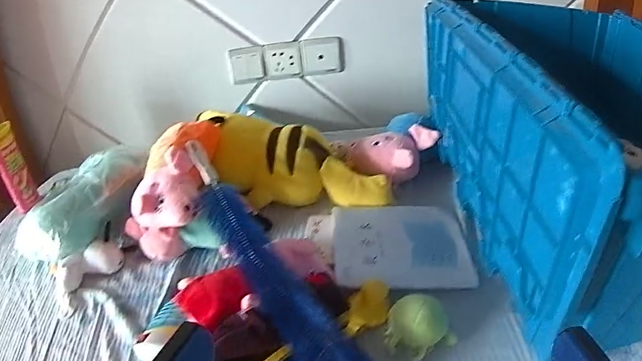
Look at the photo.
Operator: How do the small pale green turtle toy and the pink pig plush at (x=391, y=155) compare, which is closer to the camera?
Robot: the small pale green turtle toy
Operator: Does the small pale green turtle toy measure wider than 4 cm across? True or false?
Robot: true
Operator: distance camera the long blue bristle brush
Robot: 44 cm
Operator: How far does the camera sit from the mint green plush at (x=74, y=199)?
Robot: 50 cm
